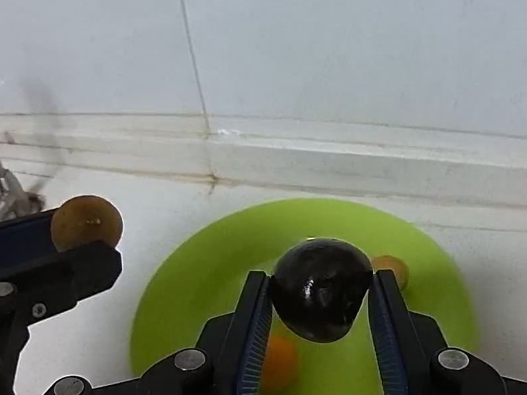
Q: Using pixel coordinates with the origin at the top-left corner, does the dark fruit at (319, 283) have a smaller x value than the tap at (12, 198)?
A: no
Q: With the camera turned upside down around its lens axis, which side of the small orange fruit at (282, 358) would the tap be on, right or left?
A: right
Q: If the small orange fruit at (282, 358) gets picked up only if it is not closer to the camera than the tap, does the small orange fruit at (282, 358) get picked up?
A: no
